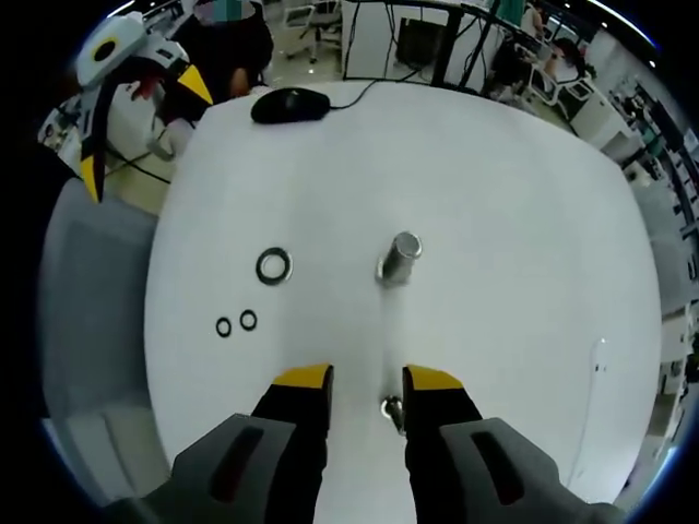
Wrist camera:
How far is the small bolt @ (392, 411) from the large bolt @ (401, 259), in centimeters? roughly 12.3 cm
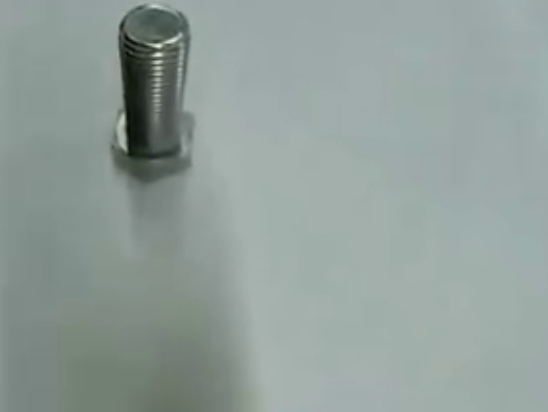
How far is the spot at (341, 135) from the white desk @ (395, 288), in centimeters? roughly 7.0 cm
